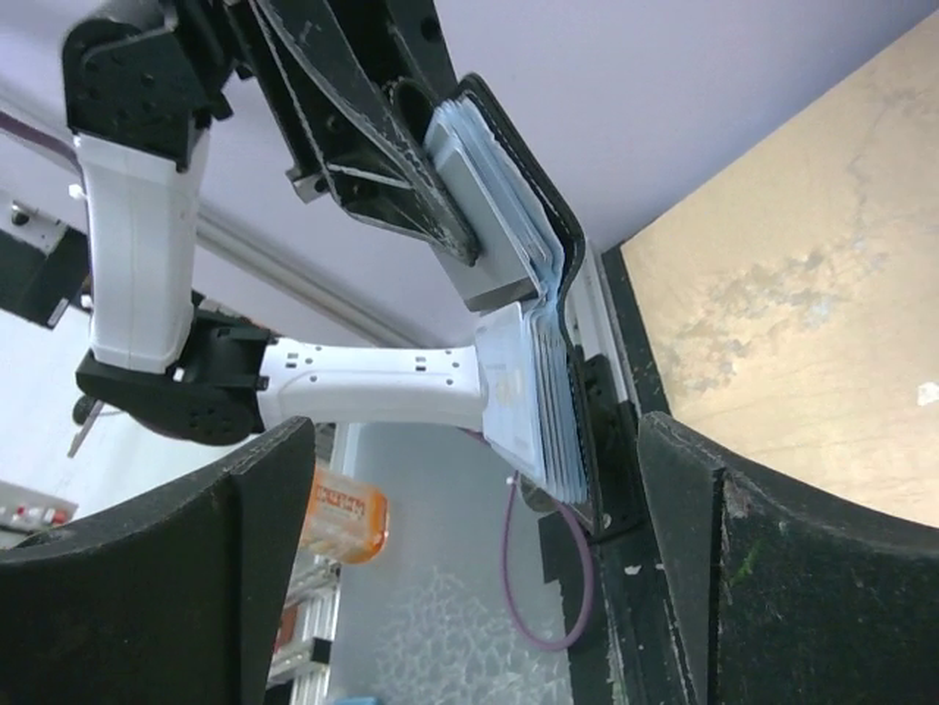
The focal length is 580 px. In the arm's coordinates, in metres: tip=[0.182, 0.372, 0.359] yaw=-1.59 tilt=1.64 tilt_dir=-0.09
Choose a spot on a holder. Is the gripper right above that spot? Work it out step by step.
Holder: pixel (547, 250)
Going straight down, the gripper lands at: (922, 683)
Offset right in the picture ≈ 0.025 m (as if seen from straight overhead; perspective puts the point's pixel left of the landing spot)
Offset up in the picture ≈ 0.058 m
Picture right, in the arm's axes = (cos(yaw), sin(yaw)) = (cos(-1.59), sin(-1.59)) = (-0.019, -1.000)
Picture up, in the arm's axes = (-sin(yaw), cos(yaw)) = (1.000, -0.019)
Move = offset right × picture right + offset up × picture up = 0.025 × (-0.019, -1.000) + 0.058 × (1.000, -0.019) = (0.058, -0.026) m
New position = tip + move = (0.182, 0.372) + (0.058, -0.026) = (0.240, 0.346) m
Distance to move = √(0.058² + (-0.026)²) = 0.064 m
Lined up (within 0.02 m)? 0.064 ≥ 0.02, so no
